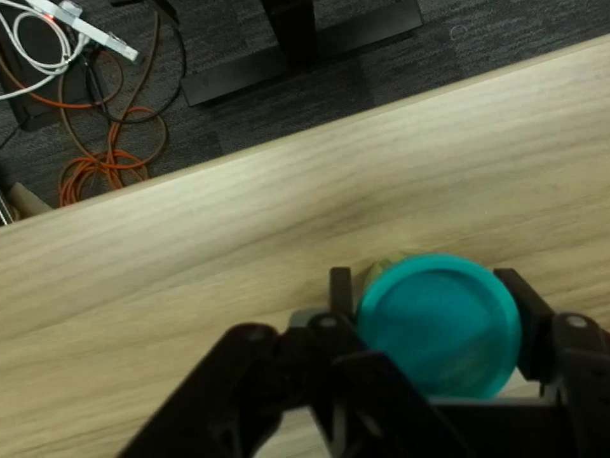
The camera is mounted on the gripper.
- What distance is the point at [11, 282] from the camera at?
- 20.0 centimetres
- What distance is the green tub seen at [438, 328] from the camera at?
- 14.2 centimetres
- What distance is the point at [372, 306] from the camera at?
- 14.5 centimetres
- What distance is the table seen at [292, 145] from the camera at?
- 18.6 centimetres
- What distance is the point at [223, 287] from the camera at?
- 19.5 centimetres
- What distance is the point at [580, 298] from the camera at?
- 18.7 centimetres
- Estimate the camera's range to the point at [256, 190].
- 18.9 centimetres
